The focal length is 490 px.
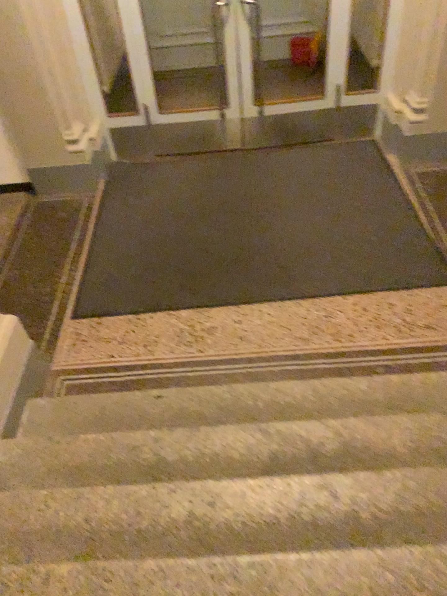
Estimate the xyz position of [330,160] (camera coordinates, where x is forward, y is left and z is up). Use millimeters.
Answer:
(4414, -965, 1169)

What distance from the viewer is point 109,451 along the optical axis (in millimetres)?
2234

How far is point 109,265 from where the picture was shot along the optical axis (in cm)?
363

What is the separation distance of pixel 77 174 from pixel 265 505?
3.36m

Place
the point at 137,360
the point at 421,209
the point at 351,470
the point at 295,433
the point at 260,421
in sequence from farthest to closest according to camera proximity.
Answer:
the point at 421,209 → the point at 137,360 → the point at 260,421 → the point at 295,433 → the point at 351,470

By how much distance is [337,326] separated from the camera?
3006mm

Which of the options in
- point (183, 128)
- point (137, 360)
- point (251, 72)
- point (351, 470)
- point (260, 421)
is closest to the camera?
point (351, 470)

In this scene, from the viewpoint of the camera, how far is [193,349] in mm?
2988

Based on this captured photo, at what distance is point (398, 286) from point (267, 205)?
4.29 ft

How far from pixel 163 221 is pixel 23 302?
48.9 inches

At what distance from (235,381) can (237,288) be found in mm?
780

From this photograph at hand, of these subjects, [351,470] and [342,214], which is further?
[342,214]

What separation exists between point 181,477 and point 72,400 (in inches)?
36.1

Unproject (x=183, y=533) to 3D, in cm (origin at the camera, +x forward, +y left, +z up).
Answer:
(176, 14, -86)

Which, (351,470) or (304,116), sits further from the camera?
(304,116)

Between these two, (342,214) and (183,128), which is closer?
(342,214)

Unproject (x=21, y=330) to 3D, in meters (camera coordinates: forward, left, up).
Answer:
(2.57, 1.04, -0.20)

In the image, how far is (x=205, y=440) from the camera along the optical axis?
2.26 meters

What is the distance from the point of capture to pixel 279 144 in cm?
463

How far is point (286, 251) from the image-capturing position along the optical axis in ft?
11.6

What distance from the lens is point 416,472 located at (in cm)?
193

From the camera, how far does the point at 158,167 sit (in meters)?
4.61

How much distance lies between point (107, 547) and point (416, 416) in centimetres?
145
